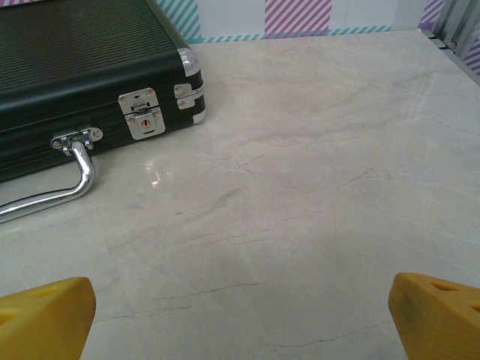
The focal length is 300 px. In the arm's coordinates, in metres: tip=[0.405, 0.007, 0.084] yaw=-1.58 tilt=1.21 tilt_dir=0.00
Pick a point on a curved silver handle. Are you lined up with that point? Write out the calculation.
Curved silver handle: pixel (54, 199)
Where the gripper would land if lowered vertically: (246, 351)
Error right in the picture ≈ -0.133 m
Error up in the picture ≈ 0.094 m
Picture right, in the arm's axes = (cos(yaw), sin(yaw)) = (cos(-1.58), sin(-1.58)) = (-0.009, -1.000)
Picture up, in the arm's axes = (-sin(yaw), cos(yaw)) = (1.000, -0.009)
Move = error right × picture right + error up × picture up = -0.133 × (-0.009, -1.000) + 0.094 × (1.000, -0.009) = (0.095, 0.132) m
New position = tip + move = (0.405, 0.007) + (0.095, 0.132) = (0.500, 0.139) m
Distance to move = √(0.095² + 0.132²) = 0.163 m
Lined up (within 0.02 m)? 0.163 ≥ 0.02, so no
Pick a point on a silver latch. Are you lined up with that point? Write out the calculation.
Silver latch: pixel (142, 121)
Where the gripper would land if lowered vertically: (246, 351)
Error right in the picture ≈ -0.075 m
Error up in the picture ≈ 0.151 m
Picture right, in the arm's axes = (cos(yaw), sin(yaw)) = (cos(-1.58), sin(-1.58)) = (-0.009, -1.000)
Picture up, in the arm's axes = (-sin(yaw), cos(yaw)) = (1.000, -0.009)
Move = error right × picture right + error up × picture up = -0.075 × (-0.009, -1.000) + 0.151 × (1.000, -0.009) = (0.152, 0.074) m
New position = tip + move = (0.405, 0.007) + (0.152, 0.074) = (0.557, 0.081) m
Distance to move = √(0.152² + 0.074²) = 0.169 m
Lined up (within 0.02 m)? 0.169 ≥ 0.02, so no
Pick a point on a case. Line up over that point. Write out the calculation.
Case: pixel (82, 60)
Where the gripper would land if lowered vertically: (246, 351)
Error right in the picture ≈ -0.116 m
Error up in the picture ≈ 0.175 m
Picture right, in the arm's axes = (cos(yaw), sin(yaw)) = (cos(-1.58), sin(-1.58)) = (-0.009, -1.000)
Picture up, in the arm's axes = (-sin(yaw), cos(yaw)) = (1.000, -0.009)
Move = error right × picture right + error up × picture up = -0.116 × (-0.009, -1.000) + 0.175 × (1.000, -0.009) = (0.176, 0.114) m
New position = tip + move = (0.405, 0.007) + (0.176, 0.114) = (0.581, 0.121) m
Distance to move = √(0.176² + 0.114²) = 0.210 m
Already lined up (within 0.02 m)? 0.210 ≥ 0.02, so no
